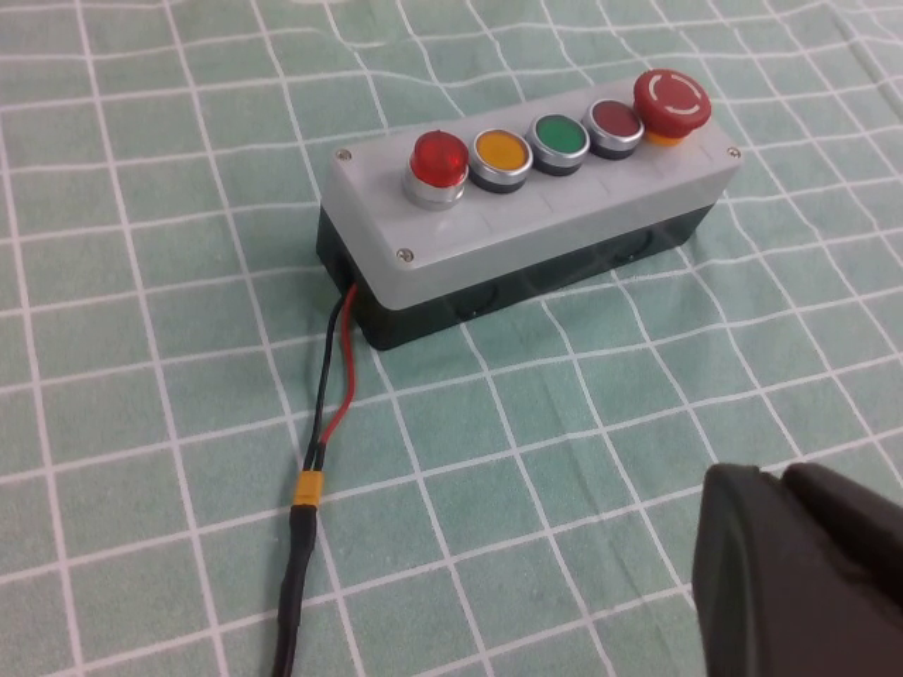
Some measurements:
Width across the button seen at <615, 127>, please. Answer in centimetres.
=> Approximately 2.7 cm.
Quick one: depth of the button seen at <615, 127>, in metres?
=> It's about 0.402 m away.
